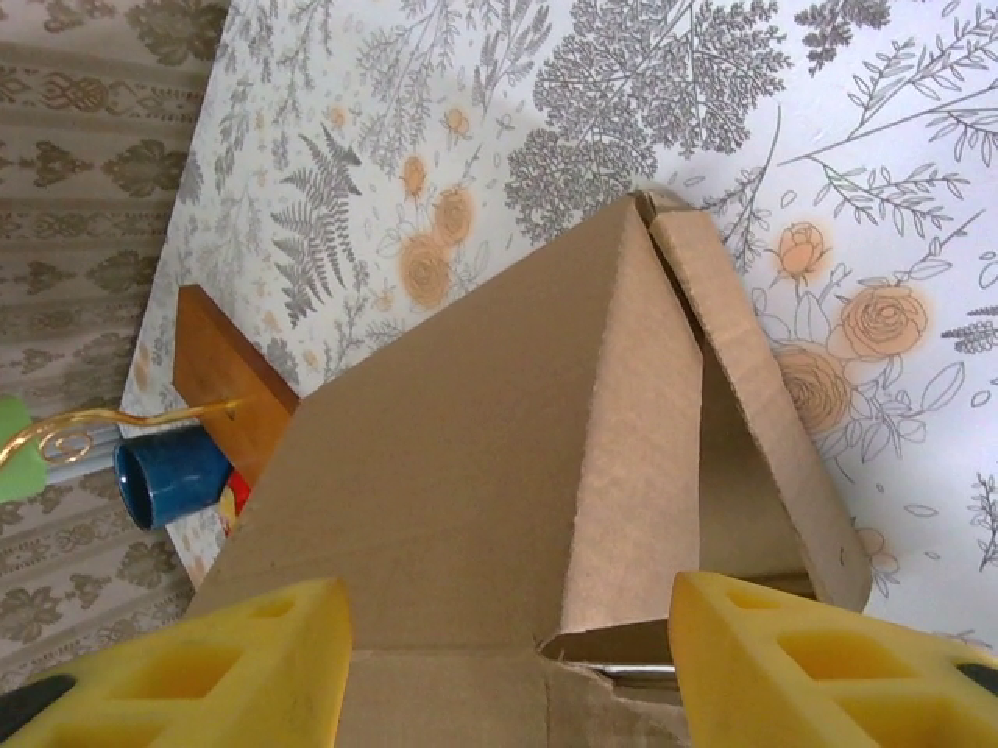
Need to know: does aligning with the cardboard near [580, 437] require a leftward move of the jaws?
no
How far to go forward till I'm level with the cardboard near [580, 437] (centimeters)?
Looks like 6 cm.
